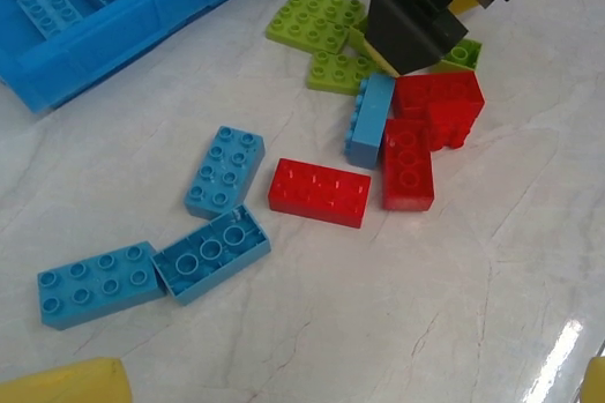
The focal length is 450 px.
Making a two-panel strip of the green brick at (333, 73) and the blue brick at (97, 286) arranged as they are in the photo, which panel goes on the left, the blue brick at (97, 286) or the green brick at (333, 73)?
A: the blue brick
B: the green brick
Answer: A
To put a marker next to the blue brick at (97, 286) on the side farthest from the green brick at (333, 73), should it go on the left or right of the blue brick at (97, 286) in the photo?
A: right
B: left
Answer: B
